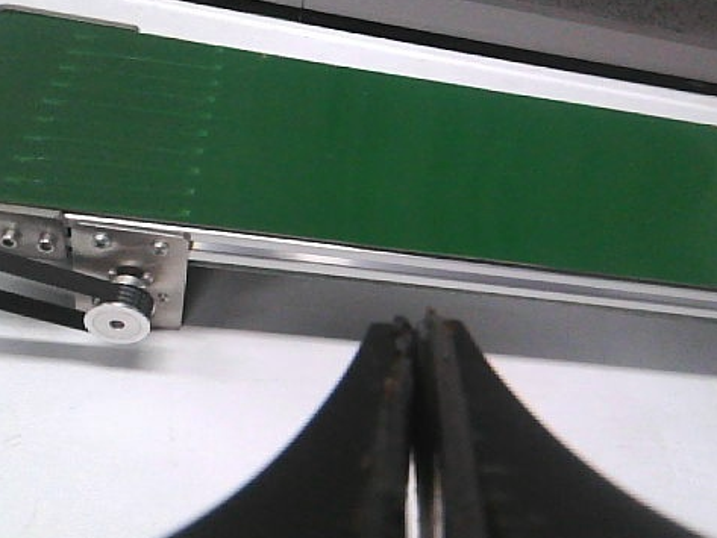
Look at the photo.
- depth at the spot at (x=563, y=231): 38.0 cm
- camera range to the spot at (x=223, y=437): 35.3 cm
- the spot at (x=678, y=134) to the spot at (x=500, y=187) dist: 15.1 cm
- the spot at (x=181, y=388) depth estimate: 36.5 cm
- the spot at (x=678, y=134) vs the spot at (x=500, y=187) depth delta: 6.6 cm
